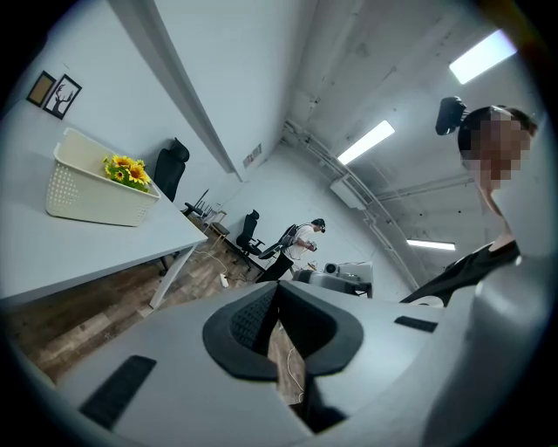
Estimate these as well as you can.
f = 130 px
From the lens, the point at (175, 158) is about one hundred three centimetres away.
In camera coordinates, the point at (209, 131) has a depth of one hundred twenty-six centimetres.
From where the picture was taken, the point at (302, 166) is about three hundred fourteen centimetres away.
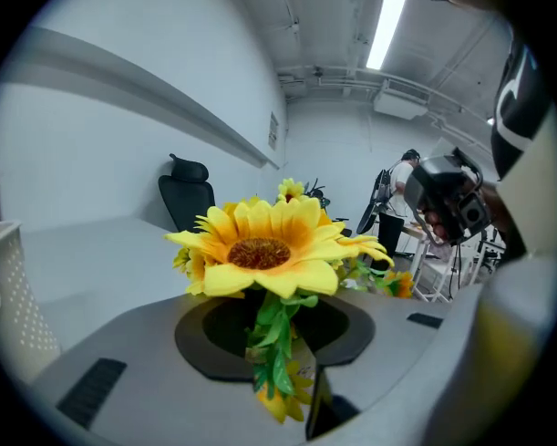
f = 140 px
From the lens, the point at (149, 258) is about twenty-five centimetres away.
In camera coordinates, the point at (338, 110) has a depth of two hundred four centimetres.
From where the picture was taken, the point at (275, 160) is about two hundred thirteen centimetres away.
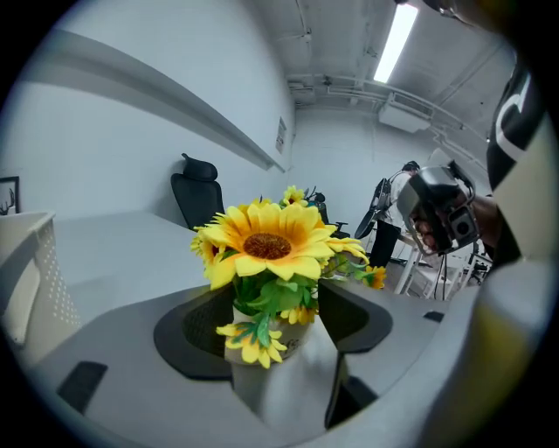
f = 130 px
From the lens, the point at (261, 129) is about one hundred thirty-two centimetres away.
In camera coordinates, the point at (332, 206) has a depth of two hundred forty-three centimetres.
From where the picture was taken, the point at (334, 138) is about two hundred twenty centimetres away.
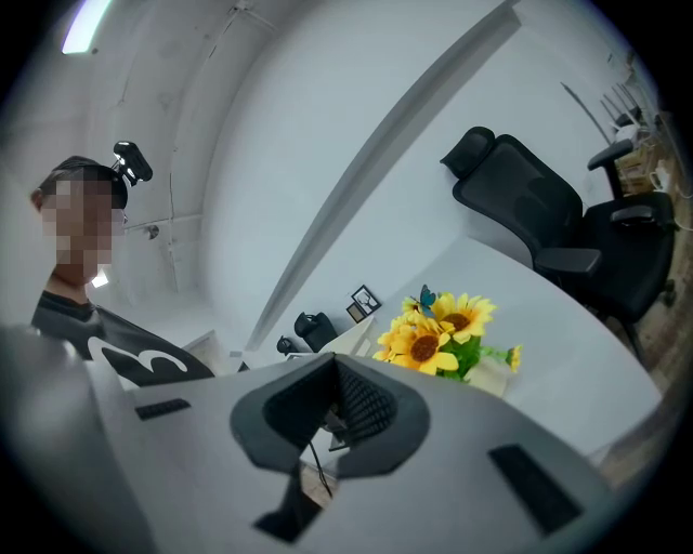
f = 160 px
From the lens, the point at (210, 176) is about one hundred thirty-seven centimetres away.
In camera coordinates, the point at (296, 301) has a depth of one hundred fifty-four centimetres.
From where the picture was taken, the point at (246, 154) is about one hundred seven centimetres away.
